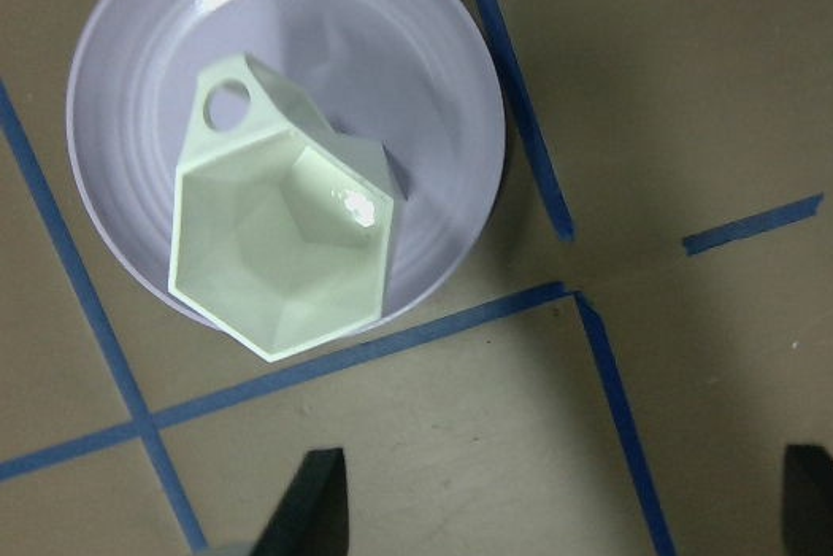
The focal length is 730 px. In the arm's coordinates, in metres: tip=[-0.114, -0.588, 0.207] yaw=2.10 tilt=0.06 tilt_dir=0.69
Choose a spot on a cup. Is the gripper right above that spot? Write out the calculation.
Cup: at (287, 223)
Spot straight below the gripper: (533, 239)
Offset right in the picture ~ -0.116 m
Offset up in the picture ~ 0.014 m
Picture right, in the arm's axes = (cos(yaw), sin(yaw)) = (cos(2.10), sin(2.10)) = (-0.505, 0.863)
Picture up, in the arm's axes = (-sin(yaw), cos(yaw)) = (-0.863, -0.505)
Move = offset right * picture right + offset up * picture up = -0.116 * (-0.505, 0.863) + 0.014 * (-0.863, -0.505) = (0.046, -0.107) m
Goal = tip + move = (-0.114, -0.588) + (0.046, -0.107) = (-0.068, -0.695) m
Distance to move = sqrt(0.046**2 + (-0.107)**2) = 0.116 m
Lined up (within 0.02 m)? 0.116 >= 0.02, so no
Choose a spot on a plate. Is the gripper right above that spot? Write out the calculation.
Plate: at (145, 80)
Spot straight below the gripper: (533, 239)
Offset right in the picture ~ -0.184 m
Offset up in the picture ~ 0.081 m
Picture right, in the arm's axes = (cos(yaw), sin(yaw)) = (cos(2.10), sin(2.10)) = (-0.505, 0.863)
Picture up, in the arm's axes = (-sin(yaw), cos(yaw)) = (-0.863, -0.505)
Move = offset right * picture right + offset up * picture up = -0.184 * (-0.505, 0.863) + 0.081 * (-0.863, -0.505) = (0.023, -0.200) m
Goal = tip + move = (-0.114, -0.588) + (0.023, -0.200) = (-0.091, -0.788) m
Distance to move = sqrt(0.023**2 + (-0.200)**2) = 0.201 m
Lined up (within 0.02 m)? 0.201 >= 0.02, so no
